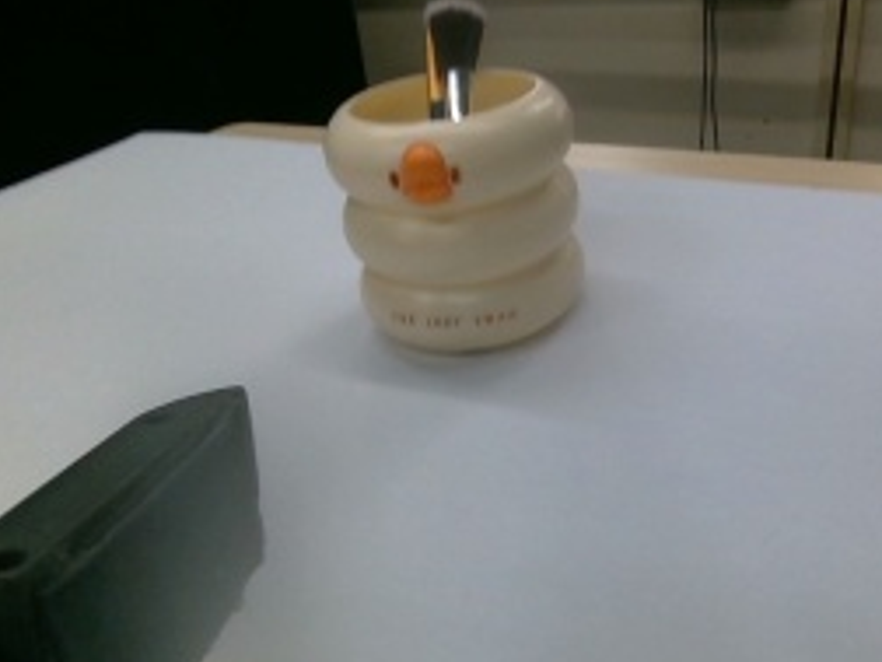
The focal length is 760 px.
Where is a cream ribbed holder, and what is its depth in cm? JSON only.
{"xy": [463, 190], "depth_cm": 28.1}
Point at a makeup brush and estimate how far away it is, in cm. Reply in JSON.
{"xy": [453, 15], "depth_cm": 32.5}
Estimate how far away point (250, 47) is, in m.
1.324
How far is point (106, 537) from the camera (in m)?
0.062
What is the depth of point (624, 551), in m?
0.231
